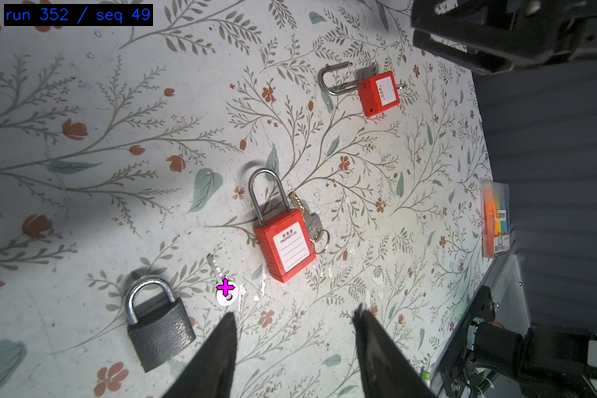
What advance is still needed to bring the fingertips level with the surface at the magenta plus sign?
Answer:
7.2 cm
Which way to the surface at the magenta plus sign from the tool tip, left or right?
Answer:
left
